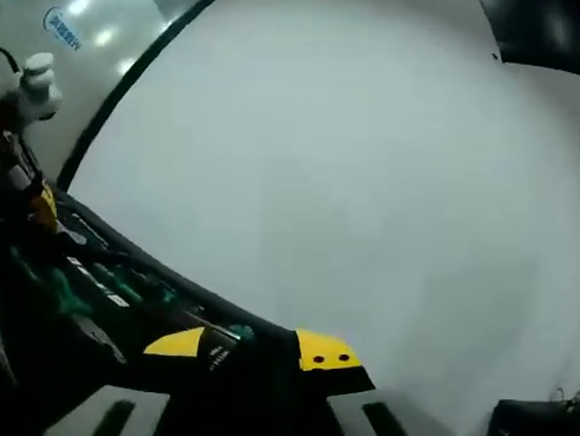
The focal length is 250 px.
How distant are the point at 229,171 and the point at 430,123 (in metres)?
0.69

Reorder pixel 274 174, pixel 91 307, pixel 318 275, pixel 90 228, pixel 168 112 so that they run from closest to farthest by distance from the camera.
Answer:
1. pixel 91 307
2. pixel 90 228
3. pixel 318 275
4. pixel 274 174
5. pixel 168 112

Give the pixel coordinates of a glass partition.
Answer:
(78, 17)

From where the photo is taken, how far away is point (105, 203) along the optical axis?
0.73 metres

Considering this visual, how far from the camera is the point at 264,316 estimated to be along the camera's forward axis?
60.7 cm

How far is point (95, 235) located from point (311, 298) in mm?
513

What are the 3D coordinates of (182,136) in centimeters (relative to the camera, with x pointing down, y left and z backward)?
(-28.3, 36.2, -76.7)

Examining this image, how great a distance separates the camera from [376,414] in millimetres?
51

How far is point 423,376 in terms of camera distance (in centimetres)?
53.3

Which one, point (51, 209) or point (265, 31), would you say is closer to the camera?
point (51, 209)

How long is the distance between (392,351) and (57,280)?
0.71 m

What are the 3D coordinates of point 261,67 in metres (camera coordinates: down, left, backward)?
(-0.569, 0.089, -0.821)

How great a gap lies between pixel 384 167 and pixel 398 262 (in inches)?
10.78

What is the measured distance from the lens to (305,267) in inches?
25.07

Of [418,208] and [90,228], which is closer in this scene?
[90,228]

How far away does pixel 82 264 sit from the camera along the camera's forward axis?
20.7 centimetres

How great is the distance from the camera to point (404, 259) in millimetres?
623

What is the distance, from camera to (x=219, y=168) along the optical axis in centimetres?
72.4
